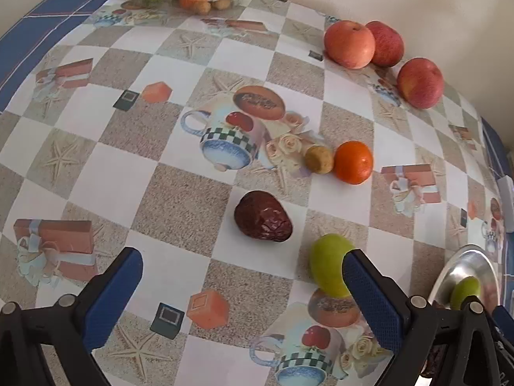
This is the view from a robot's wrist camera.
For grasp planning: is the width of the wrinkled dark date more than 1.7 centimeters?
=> yes
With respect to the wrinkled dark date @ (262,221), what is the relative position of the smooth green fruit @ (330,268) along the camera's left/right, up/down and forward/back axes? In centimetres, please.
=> 4.7 centimeters to the right, 3.4 centimeters down, 0.8 centimeters back
